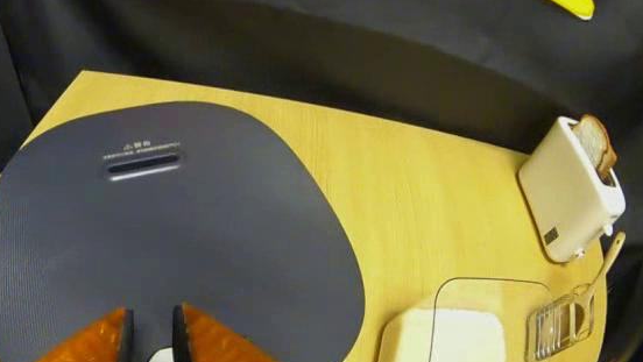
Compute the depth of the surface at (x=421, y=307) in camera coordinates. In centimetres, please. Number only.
35.5
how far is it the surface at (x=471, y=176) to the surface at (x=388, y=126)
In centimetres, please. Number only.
17.4
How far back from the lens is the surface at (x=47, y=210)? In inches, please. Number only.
6.6
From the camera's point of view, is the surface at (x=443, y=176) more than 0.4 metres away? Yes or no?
Yes.
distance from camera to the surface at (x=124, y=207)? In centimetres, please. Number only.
18.8
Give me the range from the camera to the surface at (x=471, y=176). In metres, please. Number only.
0.605
